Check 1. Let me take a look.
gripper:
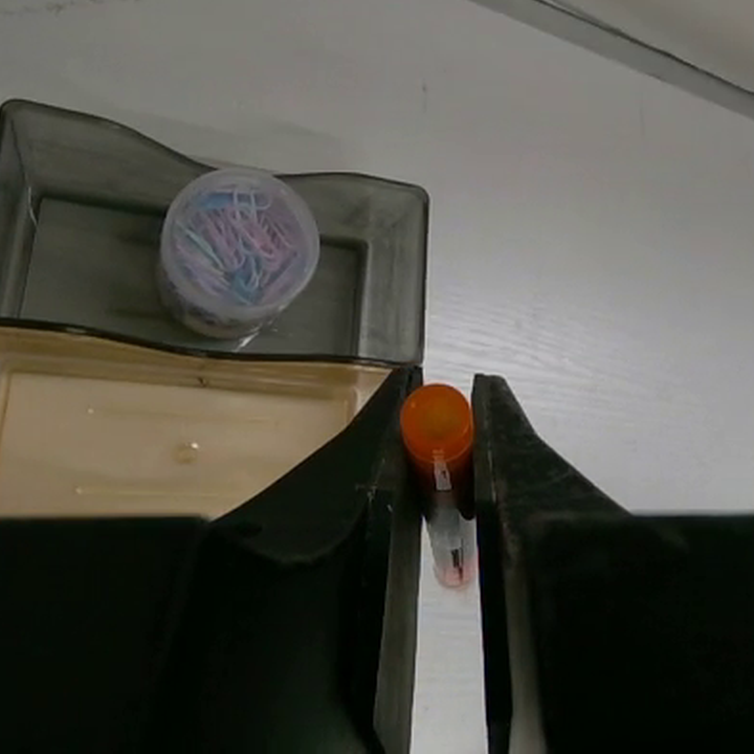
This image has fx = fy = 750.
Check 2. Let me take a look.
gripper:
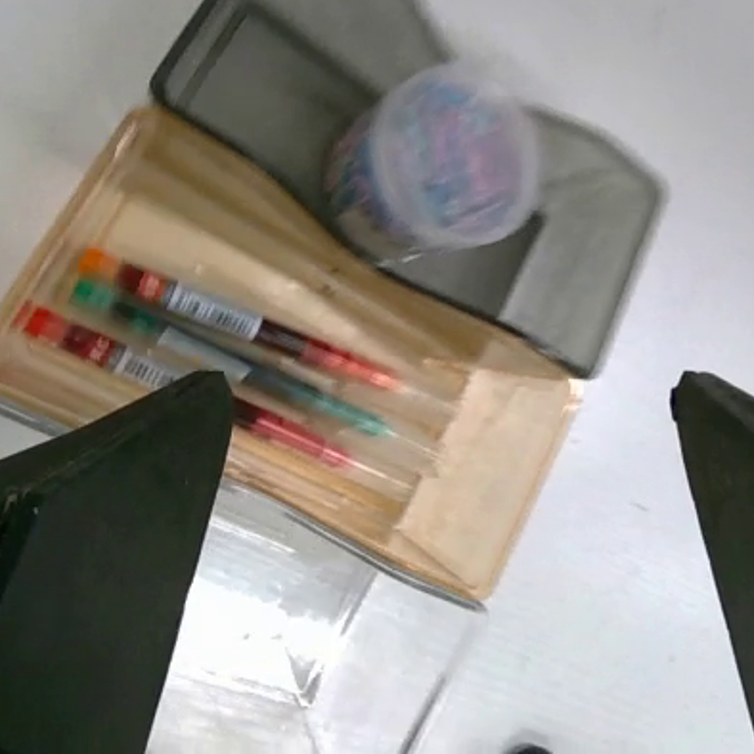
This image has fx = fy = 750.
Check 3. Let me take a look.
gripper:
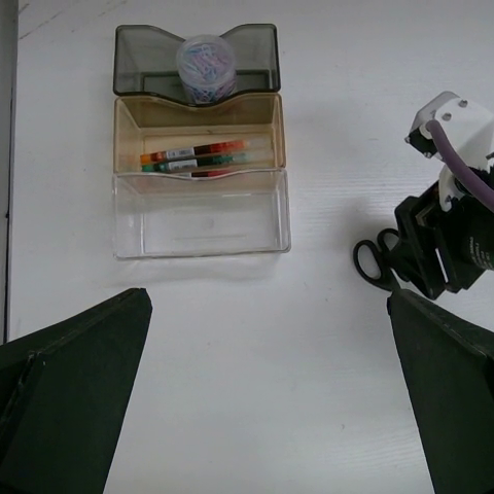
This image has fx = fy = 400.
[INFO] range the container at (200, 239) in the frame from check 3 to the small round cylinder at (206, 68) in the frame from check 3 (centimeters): 17.7
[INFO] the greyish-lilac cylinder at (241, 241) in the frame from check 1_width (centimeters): 6.9
